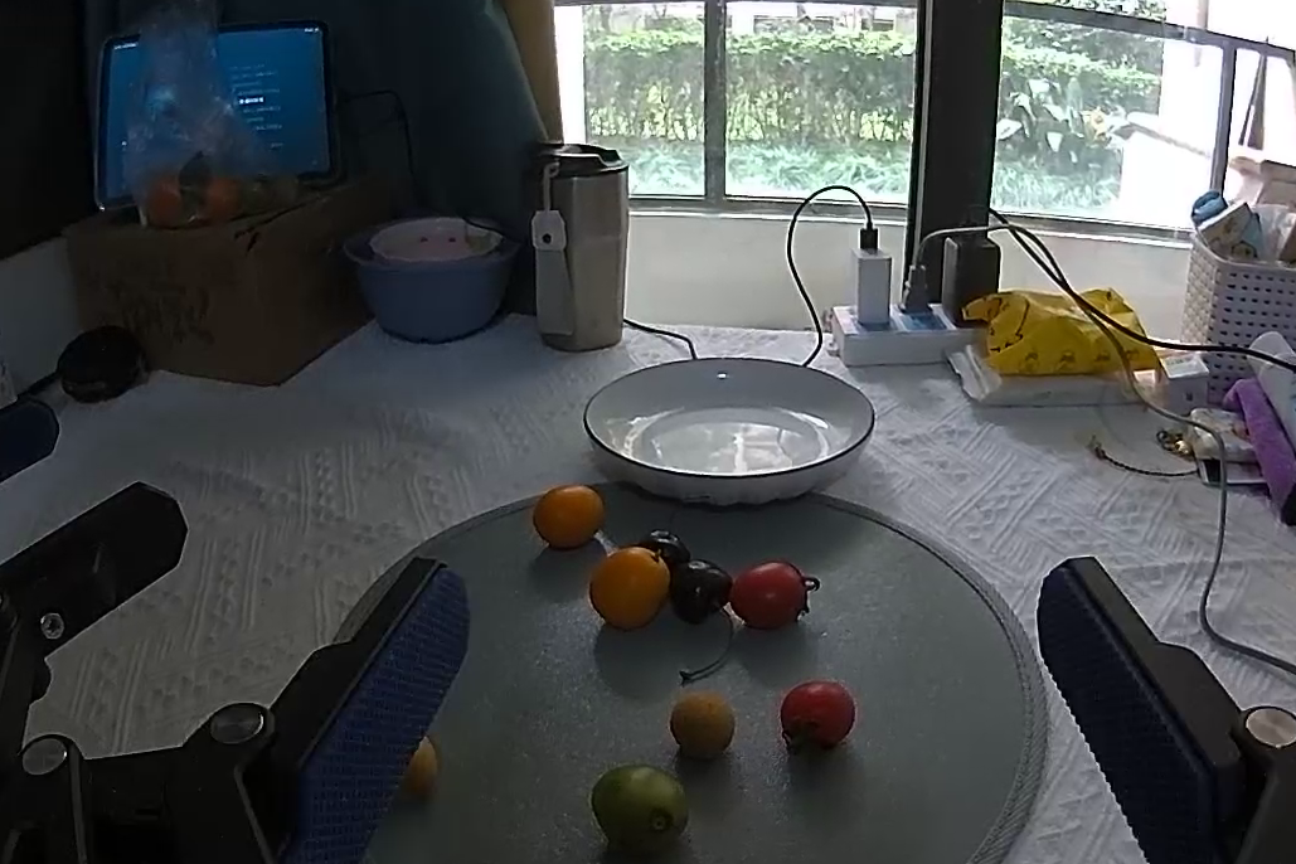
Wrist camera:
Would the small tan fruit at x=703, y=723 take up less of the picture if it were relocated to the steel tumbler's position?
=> Yes.
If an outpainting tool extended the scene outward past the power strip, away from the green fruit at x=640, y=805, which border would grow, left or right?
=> Right.
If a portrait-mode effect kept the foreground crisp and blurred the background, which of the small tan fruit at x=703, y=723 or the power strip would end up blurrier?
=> The power strip.
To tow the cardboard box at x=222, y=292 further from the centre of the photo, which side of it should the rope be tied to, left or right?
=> Left.
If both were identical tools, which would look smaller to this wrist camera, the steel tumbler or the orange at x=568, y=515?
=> The steel tumbler.
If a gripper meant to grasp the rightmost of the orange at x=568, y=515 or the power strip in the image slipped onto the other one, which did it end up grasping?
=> The orange.
